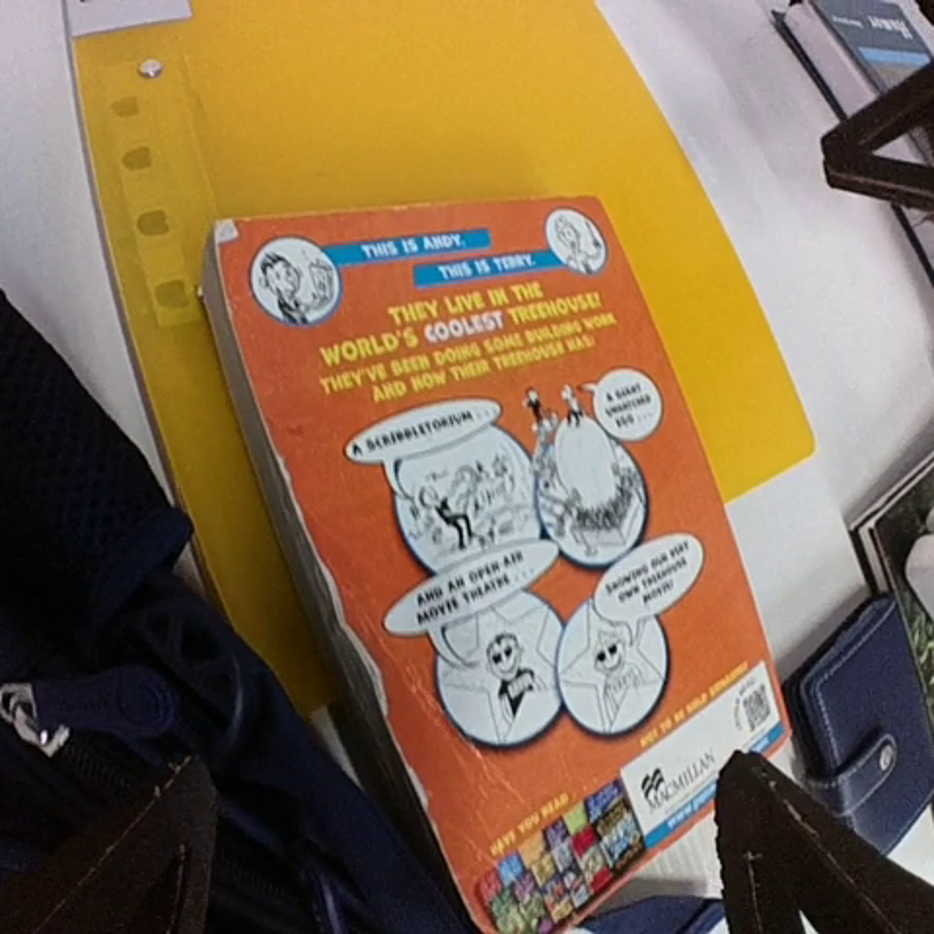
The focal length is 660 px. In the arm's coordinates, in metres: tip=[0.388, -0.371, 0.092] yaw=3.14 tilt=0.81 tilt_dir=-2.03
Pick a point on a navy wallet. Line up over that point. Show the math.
Navy wallet: at (855, 701)
Going straight down, the gripper lands at: (379, 738)
Error right in the picture ≈ 0.188 m
Error up in the picture ≈ -0.012 m, after correcting for the viewing angle (in raw pixels, the point is above the landing spot)
Picture right, in the arm's axes = (cos(yaw), sin(yaw)) = (cos(3.14), sin(3.14)) = (-1.000, 0.002)
Picture up, in the arm's axes = (-sin(yaw), cos(yaw)) = (-0.002, -1.000)
Move = error right * picture right + error up * picture up = 0.188 * (-1.000, 0.002) + (-0.012) * (-0.002, -1.000) = (-0.188, 0.012) m
New position = tip + move = (0.388, -0.371) + (-0.188, 0.012) = (0.200, -0.359) m
Distance to move = sqrt((-0.188)^2 + 0.012^2) = 0.188 m
Lined up to begin with (within 0.02 m)? 0.188 >= 0.02, so no
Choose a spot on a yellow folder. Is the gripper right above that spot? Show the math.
Yellow folder: at (242, 107)
Going straight down, the gripper lands at: (379, 738)
Error right in the picture ≈ -0.049 m
Error up in the picture ≈ 0.193 m
Picture right, in the arm's axes = (cos(yaw), sin(yaw)) = (cos(3.14), sin(3.14)) = (-1.000, 0.002)
Picture up, in the arm's axes = (-sin(yaw), cos(yaw)) = (-0.002, -1.000)
Move = error right * picture right + error up * picture up = -0.049 * (-1.000, 0.002) + 0.193 * (-0.002, -1.000) = (0.049, -0.193) m
New position = tip + move = (0.388, -0.371) + (0.049, -0.193) = (0.437, -0.564) m
Distance to move = sqrt(0.049^2 + (-0.193)^2) = 0.199 m
Lined up (within 0.02 m)? 0.199 >= 0.02, so no
